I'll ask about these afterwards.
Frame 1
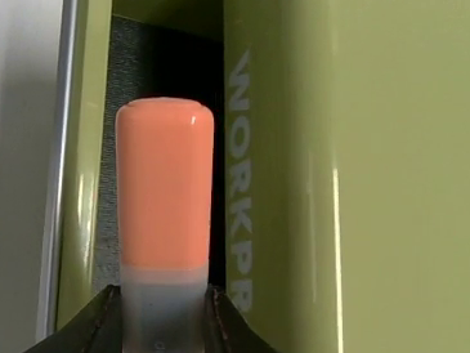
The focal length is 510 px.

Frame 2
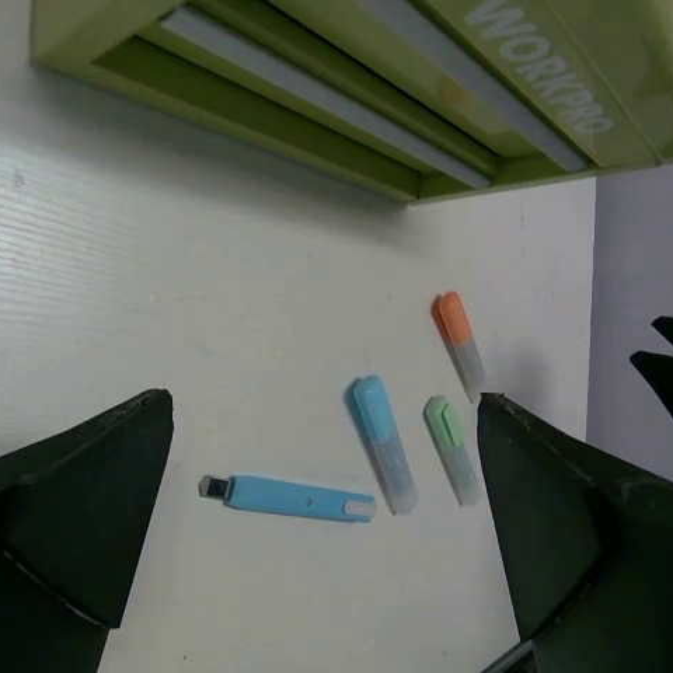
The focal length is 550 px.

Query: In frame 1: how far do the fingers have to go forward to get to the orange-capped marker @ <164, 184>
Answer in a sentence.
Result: For the fingertips to be even with the orange-capped marker @ <164, 184>, the arm must advance 0.6cm.
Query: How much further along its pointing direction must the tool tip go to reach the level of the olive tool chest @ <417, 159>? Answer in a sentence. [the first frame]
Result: For the fingertips to be even with the olive tool chest @ <417, 159>, the arm must advance 6.6cm.
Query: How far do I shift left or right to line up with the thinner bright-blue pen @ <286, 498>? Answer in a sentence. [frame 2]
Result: Lining my fingers up with the thinner bright-blue pen @ <286, 498> takes a sideways move of 2.7cm left.
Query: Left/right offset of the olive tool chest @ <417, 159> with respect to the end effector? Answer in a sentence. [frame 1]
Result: The horizontal offset in the image from the tool tip to the olive tool chest @ <417, 159> is 9.5cm right.
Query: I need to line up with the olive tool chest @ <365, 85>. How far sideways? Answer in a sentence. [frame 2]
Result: Compared with the fingertips, the olive tool chest @ <365, 85> sits off to the side by 1.5cm right.
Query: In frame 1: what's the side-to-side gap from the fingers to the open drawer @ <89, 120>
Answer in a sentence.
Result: The left/right gap between the gripper fingers and the open drawer @ <89, 120> measures 3.4cm left.
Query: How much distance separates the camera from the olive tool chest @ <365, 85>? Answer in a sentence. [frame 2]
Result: Looking through the camera, the olive tool chest @ <365, 85> is about 25.1cm away.
